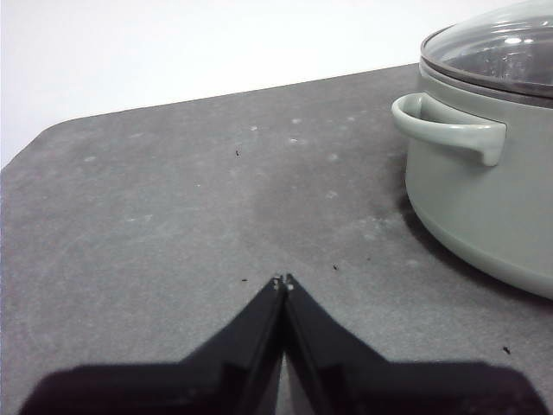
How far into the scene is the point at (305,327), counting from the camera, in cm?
Around 9.3 centimetres.

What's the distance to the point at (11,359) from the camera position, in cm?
27.3 centimetres, roughly.

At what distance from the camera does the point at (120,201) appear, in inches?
Close to 17.6 inches.

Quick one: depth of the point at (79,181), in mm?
504 millimetres from the camera.

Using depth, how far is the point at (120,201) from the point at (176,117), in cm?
~27.4 centimetres

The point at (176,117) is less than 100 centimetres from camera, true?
Yes

